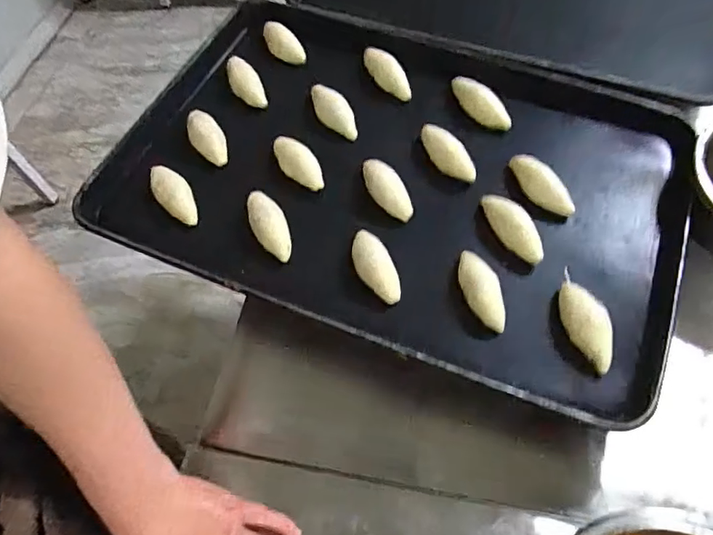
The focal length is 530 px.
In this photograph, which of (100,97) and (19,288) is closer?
(19,288)

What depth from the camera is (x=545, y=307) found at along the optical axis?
0.522 m

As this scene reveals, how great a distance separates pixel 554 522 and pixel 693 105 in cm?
53.0

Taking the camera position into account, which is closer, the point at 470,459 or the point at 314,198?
the point at 470,459

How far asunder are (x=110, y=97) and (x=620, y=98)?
1.797 m

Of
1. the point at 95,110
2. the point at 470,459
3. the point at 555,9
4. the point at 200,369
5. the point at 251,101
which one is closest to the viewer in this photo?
the point at 470,459

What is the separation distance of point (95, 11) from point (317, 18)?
184.0cm

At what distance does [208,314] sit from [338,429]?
3.494 feet

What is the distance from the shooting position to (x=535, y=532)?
45.0 centimetres

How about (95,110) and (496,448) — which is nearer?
(496,448)

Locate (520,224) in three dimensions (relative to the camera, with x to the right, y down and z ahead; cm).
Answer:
(16.6, -4.4, 53.3)

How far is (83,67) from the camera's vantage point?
1.998 metres

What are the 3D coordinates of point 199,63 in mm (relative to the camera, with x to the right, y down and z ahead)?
(-210, -274, 724)

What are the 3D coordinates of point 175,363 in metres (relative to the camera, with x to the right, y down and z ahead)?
(-0.502, 0.268, 1.501)

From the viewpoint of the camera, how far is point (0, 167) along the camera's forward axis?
0.291 meters

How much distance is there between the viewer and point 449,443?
50.9 centimetres

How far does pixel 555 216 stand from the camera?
577 millimetres

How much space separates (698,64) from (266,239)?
111.1cm

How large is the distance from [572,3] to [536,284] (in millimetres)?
902

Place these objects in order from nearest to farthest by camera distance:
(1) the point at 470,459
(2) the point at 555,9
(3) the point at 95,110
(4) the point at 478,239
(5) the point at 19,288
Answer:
(5) the point at 19,288 → (1) the point at 470,459 → (4) the point at 478,239 → (2) the point at 555,9 → (3) the point at 95,110

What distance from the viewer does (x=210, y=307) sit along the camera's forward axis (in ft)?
4.944

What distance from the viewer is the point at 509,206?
54.9cm

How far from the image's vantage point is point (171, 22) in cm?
215.6
